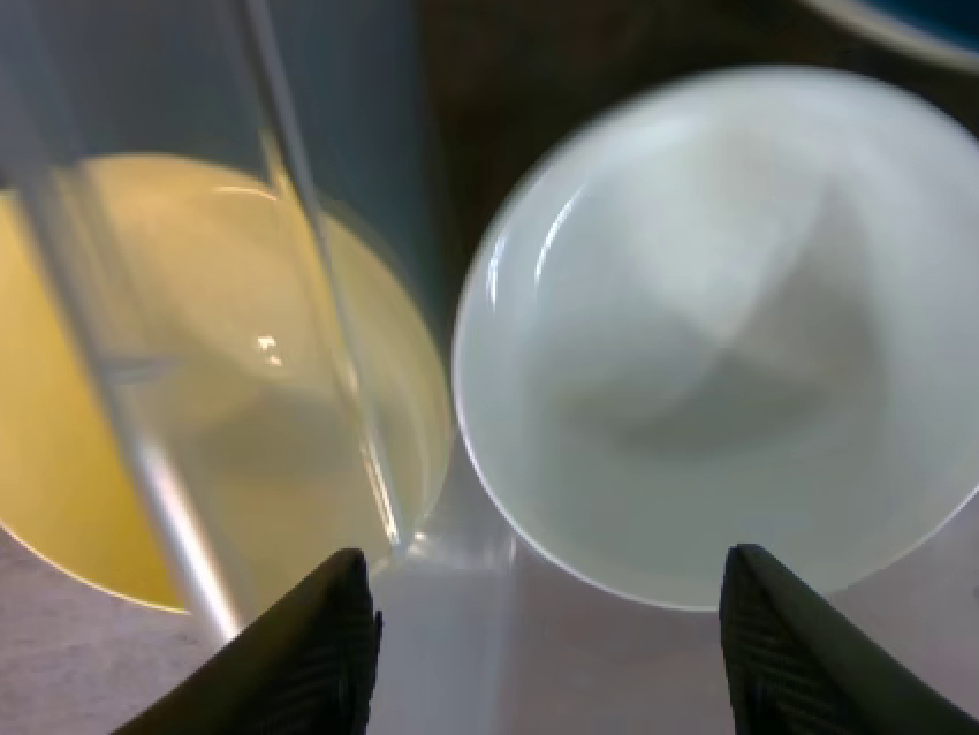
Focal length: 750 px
How far are the tips of the gripper jaws from the white bowl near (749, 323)? About 126 millimetres straight-line.
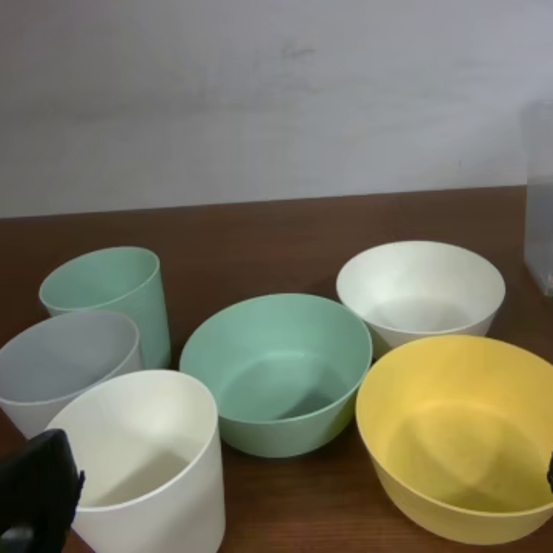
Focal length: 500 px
How far are the tips of the gripper jaws from the white bowl near (421, 289)? About 334 millimetres straight-line.
